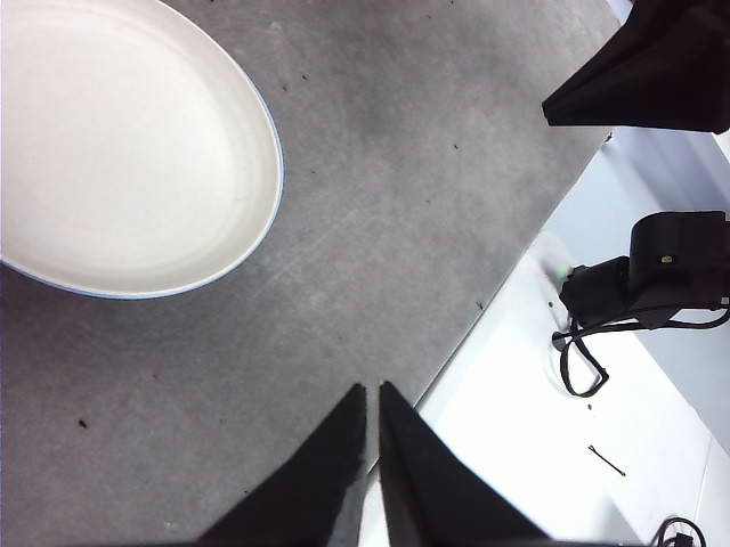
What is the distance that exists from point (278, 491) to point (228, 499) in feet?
0.846

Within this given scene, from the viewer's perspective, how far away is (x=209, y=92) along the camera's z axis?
364 millimetres

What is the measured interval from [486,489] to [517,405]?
403 millimetres

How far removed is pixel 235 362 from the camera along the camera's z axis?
329 mm

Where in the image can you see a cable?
[618, 327]

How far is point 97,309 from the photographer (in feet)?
0.961

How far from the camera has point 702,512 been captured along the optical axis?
0.570 metres

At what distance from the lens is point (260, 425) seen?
0.327m

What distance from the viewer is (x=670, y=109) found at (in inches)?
9.55

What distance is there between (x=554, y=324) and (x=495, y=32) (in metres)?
0.346

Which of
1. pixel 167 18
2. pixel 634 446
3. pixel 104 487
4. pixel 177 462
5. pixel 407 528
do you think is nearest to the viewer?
pixel 407 528

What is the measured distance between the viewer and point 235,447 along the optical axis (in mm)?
315

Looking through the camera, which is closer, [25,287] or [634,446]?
[25,287]

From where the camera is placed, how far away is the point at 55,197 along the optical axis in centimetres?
29.0

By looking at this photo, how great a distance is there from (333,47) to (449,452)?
43.0 cm

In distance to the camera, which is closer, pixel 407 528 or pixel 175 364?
pixel 407 528

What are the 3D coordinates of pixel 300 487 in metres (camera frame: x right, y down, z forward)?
(-0.011, 0.032, 0.078)

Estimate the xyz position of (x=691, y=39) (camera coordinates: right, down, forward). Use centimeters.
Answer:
(13.8, -10.2, 22.5)
